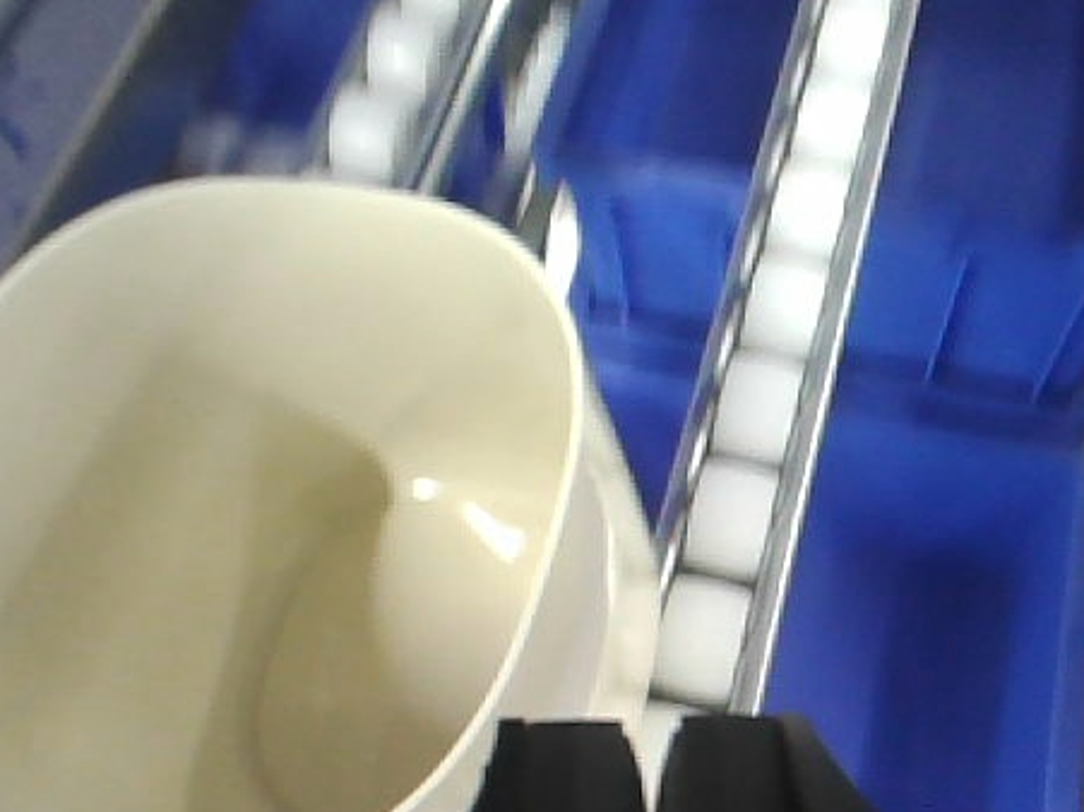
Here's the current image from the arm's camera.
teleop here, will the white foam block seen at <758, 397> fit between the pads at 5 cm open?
Yes
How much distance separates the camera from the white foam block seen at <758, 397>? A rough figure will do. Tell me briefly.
Somewhere near 33 cm.
